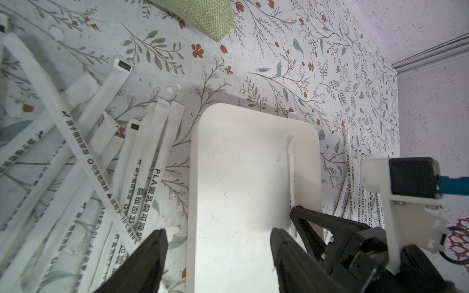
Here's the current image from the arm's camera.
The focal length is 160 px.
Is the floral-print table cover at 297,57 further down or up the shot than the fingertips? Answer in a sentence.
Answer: The floral-print table cover at 297,57 is further up in the shot.
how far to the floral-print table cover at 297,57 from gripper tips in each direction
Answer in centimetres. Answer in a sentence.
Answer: Using the gripper's own axes, the move from the fingertips to the floral-print table cover at 297,57 is 13 cm to the right, 9 cm up and 26 cm forward.
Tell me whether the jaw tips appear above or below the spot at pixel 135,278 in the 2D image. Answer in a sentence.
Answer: The jaw tips appear above the spot at pixel 135,278 in the 2D image.
